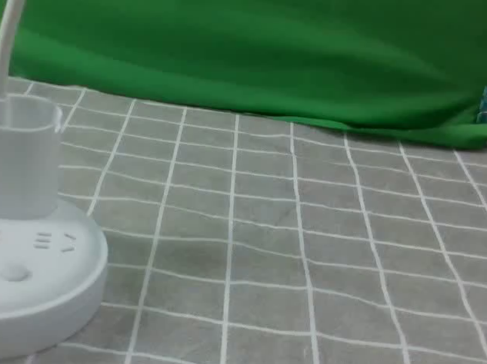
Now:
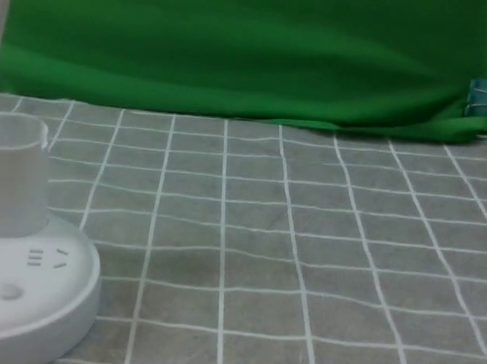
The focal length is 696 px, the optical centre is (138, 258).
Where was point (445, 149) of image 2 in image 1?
[456, 155]
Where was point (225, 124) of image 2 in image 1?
[236, 119]
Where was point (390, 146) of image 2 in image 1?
[401, 149]
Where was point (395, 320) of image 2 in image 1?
[400, 321]
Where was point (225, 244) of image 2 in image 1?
[233, 238]
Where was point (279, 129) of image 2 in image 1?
[290, 126]
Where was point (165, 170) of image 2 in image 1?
[174, 162]
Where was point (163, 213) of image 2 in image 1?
[171, 203]
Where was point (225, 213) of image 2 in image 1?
[234, 207]
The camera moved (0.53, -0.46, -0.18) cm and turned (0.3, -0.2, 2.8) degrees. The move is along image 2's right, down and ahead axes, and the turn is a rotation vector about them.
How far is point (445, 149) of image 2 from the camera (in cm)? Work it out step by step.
Match in image 1: (456, 155)
Lens distortion: small
Corrected for the turn = (456, 155) rotated by (-0.3, 0.2, -2.8) degrees = (453, 143)
Parallax in x = 453 - 445 = 8 px, too small to triangulate
Depth ≈ 61.8 cm
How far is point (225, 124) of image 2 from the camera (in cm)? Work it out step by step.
Match in image 1: (236, 119)
Lens distortion: small
Corrected for the turn = (236, 119) rotated by (-0.3, 0.2, -2.8) degrees = (232, 118)
Parallax in x = 232 - 225 = 7 px, too small to triangulate
Depth ≈ 63.6 cm
